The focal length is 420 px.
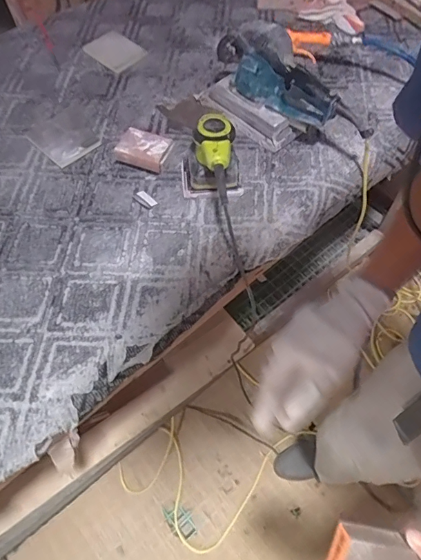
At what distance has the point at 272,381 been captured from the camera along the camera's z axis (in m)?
0.445

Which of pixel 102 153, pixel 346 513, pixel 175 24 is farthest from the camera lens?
pixel 346 513

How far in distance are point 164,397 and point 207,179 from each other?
71.7 centimetres

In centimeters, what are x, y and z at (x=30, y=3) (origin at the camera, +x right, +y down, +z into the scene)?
(-67.8, -104.0, 158.6)

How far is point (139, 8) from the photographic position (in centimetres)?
115.1

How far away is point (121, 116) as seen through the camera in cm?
94.5

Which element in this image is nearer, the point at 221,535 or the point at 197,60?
the point at 197,60

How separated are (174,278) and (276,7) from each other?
0.867 meters

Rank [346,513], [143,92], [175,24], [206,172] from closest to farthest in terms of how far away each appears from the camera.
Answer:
[206,172] < [143,92] < [175,24] < [346,513]

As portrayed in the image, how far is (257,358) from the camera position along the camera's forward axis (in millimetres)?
1428

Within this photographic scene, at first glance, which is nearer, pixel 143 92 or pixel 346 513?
pixel 143 92

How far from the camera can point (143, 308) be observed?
0.692 m

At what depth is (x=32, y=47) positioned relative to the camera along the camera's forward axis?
1.066m

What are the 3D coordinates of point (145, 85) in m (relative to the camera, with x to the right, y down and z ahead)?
(-0.152, -0.460, 0.996)

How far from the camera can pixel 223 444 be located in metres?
1.322

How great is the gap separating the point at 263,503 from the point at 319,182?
3.103ft

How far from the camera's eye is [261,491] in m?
1.261

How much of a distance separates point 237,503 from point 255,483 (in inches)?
2.94

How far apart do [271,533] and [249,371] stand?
0.465 meters

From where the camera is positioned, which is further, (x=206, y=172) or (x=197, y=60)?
(x=197, y=60)

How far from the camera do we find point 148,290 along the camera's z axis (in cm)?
70.9

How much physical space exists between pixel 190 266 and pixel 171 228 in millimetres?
93

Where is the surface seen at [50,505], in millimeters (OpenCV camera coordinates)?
(-415, 584, 1103)
